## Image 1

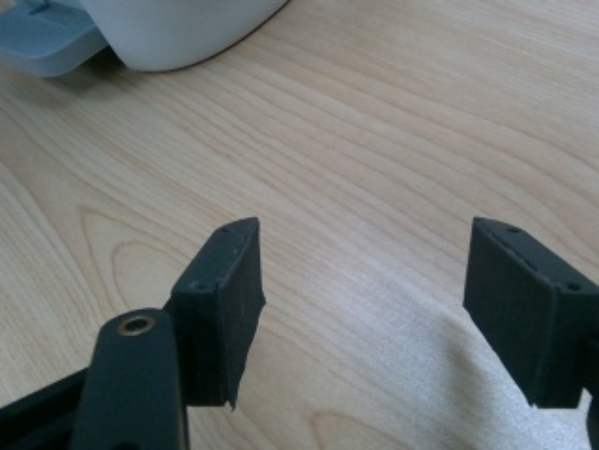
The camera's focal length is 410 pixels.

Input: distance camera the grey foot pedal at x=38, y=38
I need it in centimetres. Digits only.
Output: 20.7
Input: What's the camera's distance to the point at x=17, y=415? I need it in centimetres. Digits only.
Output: 6.1
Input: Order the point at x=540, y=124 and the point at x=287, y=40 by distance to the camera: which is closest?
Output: point at x=540, y=124
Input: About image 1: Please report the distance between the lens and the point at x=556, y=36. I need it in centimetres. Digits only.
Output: 18.4
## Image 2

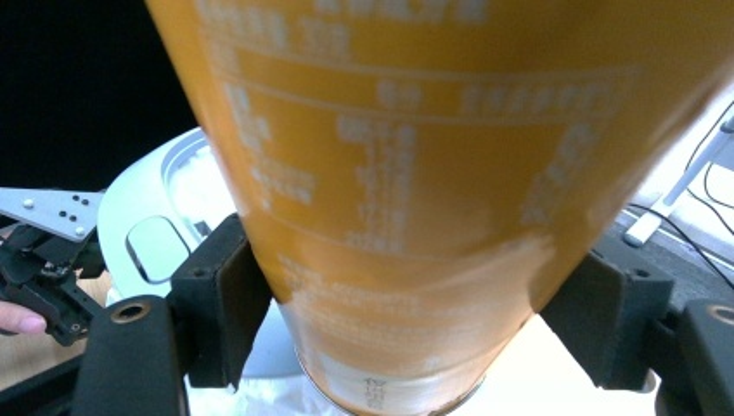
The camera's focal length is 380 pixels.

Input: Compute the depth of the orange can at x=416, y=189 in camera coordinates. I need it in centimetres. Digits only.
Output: 4.2
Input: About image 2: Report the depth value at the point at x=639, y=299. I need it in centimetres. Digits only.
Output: 6.8
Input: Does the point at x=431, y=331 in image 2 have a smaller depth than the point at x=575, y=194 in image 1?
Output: Yes
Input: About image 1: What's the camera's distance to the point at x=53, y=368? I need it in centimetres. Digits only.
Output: 14.1
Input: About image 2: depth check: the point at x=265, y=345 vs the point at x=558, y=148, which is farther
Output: point at x=265, y=345
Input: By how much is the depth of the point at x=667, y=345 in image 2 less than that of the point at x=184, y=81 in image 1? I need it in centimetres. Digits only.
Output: 15.2
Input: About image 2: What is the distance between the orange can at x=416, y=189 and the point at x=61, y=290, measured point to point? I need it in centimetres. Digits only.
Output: 36.8
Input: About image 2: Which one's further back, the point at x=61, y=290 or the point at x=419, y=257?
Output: point at x=61, y=290
